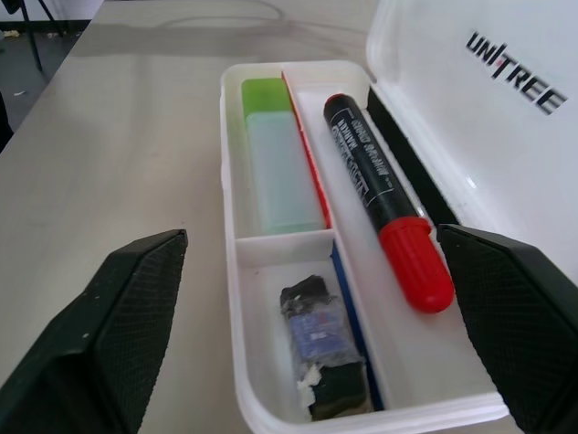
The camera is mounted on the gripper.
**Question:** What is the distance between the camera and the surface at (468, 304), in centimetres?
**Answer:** Approx. 8.6 centimetres.

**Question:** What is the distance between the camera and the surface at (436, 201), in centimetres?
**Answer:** Approx. 15.4 centimetres.

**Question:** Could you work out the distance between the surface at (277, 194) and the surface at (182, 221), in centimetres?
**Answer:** Approx. 4.8 centimetres.

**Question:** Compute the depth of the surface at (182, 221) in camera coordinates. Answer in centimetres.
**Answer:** Approx. 17.3 centimetres.

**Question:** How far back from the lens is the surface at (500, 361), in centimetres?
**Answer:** Approx. 7.3 centimetres.

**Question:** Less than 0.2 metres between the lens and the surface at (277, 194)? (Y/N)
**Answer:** Y.

